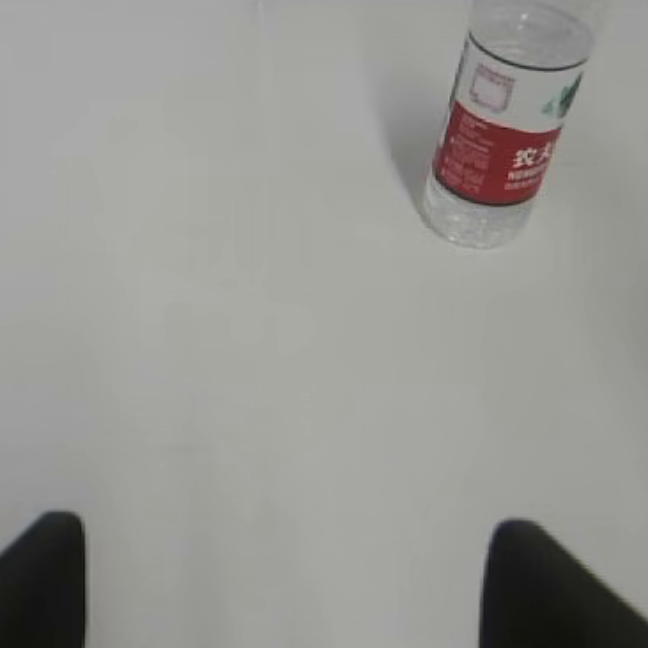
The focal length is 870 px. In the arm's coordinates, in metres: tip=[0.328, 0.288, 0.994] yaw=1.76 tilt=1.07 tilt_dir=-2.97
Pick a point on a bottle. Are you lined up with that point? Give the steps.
Bottle: pixel (544, 0)
Spot straight below the gripper: below the image
Offset right in the image ≈ 0.118 m
Offset up in the image ≈ 0.314 m
Image right, in the arm's axes = (cos(yaw), sin(yaw)) = (cos(1.76), sin(1.76)) = (-0.188, 0.982)
Image up, in the arm's axes = (-sin(yaw), cos(yaw)) = (-0.982, -0.188)
Move = offset right × image right + offset up × image up = 0.118 × (-0.188, 0.982) + 0.314 × (-0.982, -0.188) = (-0.331, 0.057) m
New position = tip + move = (0.328, 0.288) + (-0.331, 0.057) = (-0.003, 0.345) m
Length of the move = √((-0.331)² + 0.057²) = 0.336 m
Lined up (within 0.02 m)? 0.336 ≥ 0.02, so no
